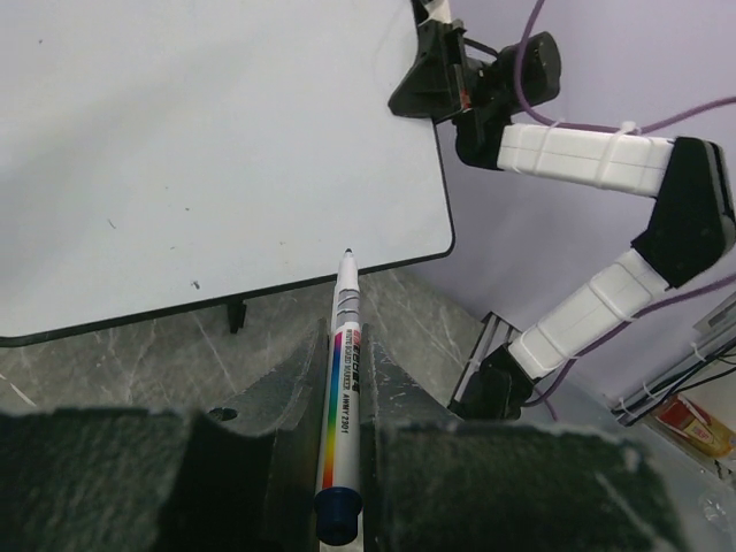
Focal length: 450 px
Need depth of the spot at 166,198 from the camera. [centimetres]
29 centimetres
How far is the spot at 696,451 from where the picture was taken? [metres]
0.86 metres
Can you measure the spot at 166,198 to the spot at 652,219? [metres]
0.42 metres
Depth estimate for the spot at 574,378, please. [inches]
34 inches
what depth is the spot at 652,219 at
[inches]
17 inches
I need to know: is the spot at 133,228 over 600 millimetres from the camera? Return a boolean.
false
